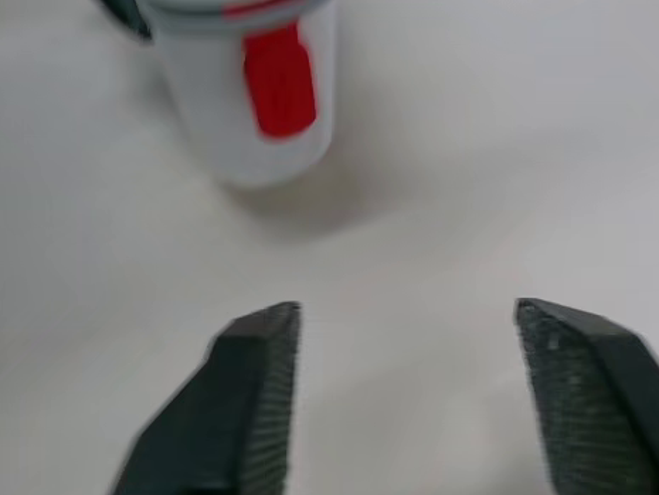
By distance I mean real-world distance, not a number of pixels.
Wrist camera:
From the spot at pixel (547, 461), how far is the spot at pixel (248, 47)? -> 3.9 inches
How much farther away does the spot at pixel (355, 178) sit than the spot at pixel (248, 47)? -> 1.9 inches
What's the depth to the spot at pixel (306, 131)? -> 5.7 inches
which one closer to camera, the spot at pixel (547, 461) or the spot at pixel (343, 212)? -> the spot at pixel (547, 461)
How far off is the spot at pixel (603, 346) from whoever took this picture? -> 2.8 inches
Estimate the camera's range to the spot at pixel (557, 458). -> 3.1 inches
